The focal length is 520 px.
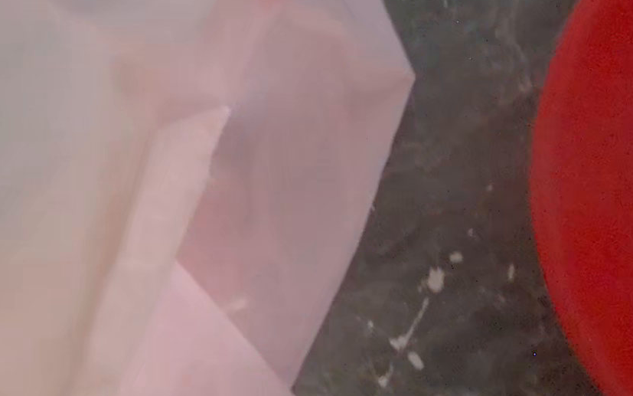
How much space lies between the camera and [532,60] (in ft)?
0.42

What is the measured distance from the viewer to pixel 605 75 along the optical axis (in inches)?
3.22

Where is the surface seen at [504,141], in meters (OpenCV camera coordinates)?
(0.049, -0.014, 0.129)

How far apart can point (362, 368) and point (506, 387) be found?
0.04m

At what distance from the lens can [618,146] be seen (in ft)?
0.28

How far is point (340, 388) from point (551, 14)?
0.348 feet

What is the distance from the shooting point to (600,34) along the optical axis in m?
0.08

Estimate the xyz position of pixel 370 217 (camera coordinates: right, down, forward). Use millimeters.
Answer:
(15, 5, 135)

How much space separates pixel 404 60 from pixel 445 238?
0.04 meters

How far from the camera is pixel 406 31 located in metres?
0.13

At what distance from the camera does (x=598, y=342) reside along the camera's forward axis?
0.256ft

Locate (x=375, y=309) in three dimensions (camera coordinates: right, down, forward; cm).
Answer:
(1.6, 2.8, 13.5)

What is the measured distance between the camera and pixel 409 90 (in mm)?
134

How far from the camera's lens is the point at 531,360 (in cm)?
12.7

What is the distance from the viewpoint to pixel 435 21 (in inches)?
5.22

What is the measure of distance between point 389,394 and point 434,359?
0.01m
